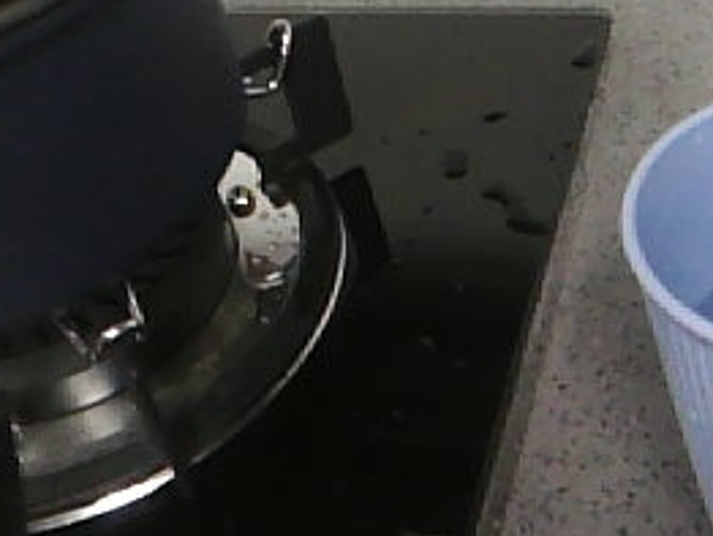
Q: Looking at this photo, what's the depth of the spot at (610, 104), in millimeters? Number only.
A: 473
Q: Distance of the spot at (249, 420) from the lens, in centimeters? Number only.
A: 39.2
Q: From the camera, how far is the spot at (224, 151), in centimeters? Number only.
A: 37.5
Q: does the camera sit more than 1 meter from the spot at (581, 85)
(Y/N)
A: N
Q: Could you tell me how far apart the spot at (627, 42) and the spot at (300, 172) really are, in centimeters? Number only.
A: 13.9
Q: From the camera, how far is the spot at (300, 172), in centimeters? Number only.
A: 45.9
